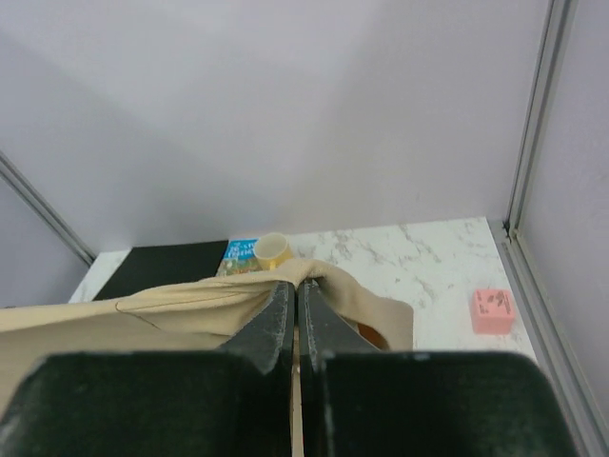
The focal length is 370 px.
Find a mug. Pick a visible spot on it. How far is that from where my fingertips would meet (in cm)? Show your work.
Where the fingertips would meet: pixel (297, 281), depth ≈ 14.9 cm
Mug: pixel (271, 249), depth ≈ 86.0 cm
Ahead = object depth - fingertip depth = 86.0 - 14.9 = 71.1 cm
Right of the fingertips ≈ -7.0 cm
Down from the fingertips ≈ 2.7 cm
Straight-line distance = √(ahead² + right² + down²) = √(71.1² + (-7.0)² + 2.7²) = 71.5 cm
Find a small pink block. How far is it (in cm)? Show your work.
Location: (493, 313)
Edge pixels: (493, 289), (493, 333)
Span in pixels = 333 - 289 = 44 px
Real span ≈ 8.0 cm
Distance = focal length × real span / span in pixels = 370 × 8.0 / 44 = 67.3 cm
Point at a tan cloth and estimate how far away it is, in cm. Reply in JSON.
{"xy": [186, 316], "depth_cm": 16.8}
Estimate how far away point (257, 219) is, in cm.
97.7
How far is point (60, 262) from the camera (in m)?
1.058
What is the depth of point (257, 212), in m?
0.960
